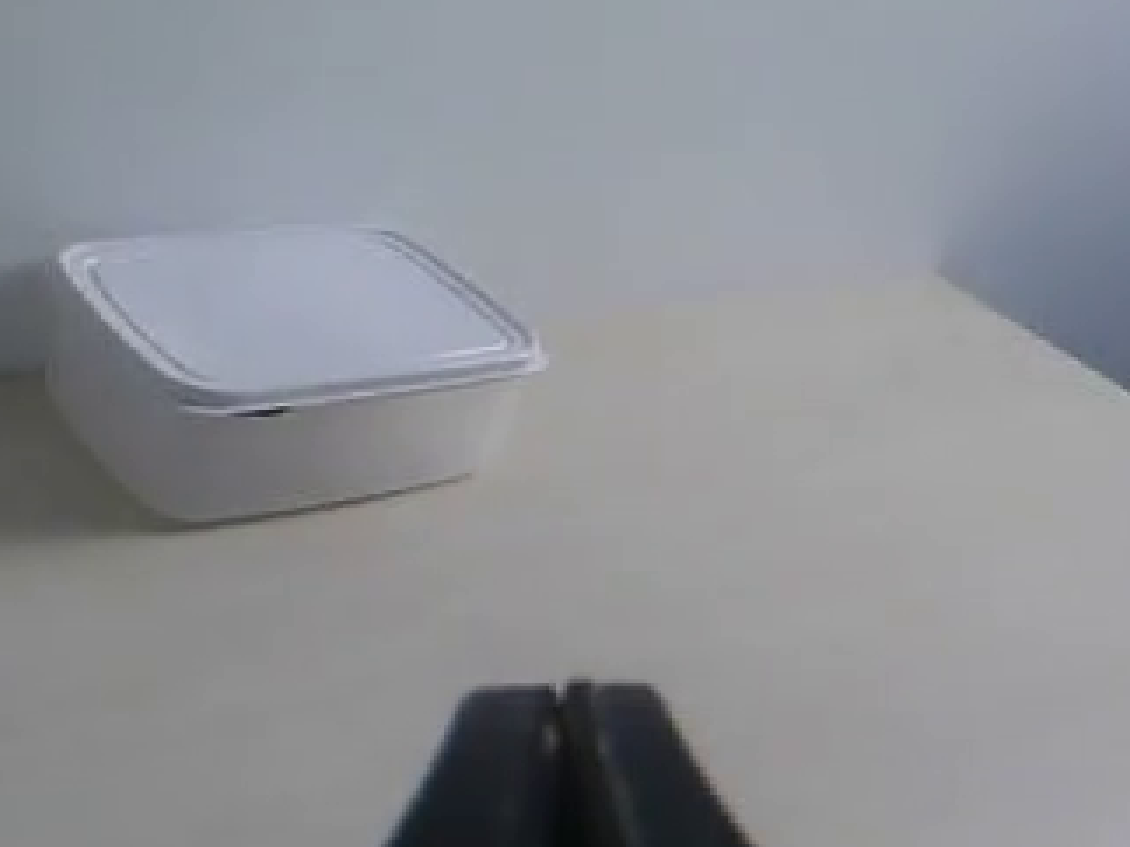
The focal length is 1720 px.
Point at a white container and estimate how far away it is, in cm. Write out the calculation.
Pixel: (281, 369)
Opposite edges: (50, 388), (539, 354)
Size in pixels = sqrt((539 - 50)^2 + (388 - 354)^2) = 490 px
Physical size ≈ 20.3 cm
Distance from the camera = focal length * physical size / size in pixels = 1720 * 20.3 / 490 = 71.3 cm
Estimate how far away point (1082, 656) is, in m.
0.741
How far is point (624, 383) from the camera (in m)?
0.873
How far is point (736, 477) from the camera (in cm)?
80.9
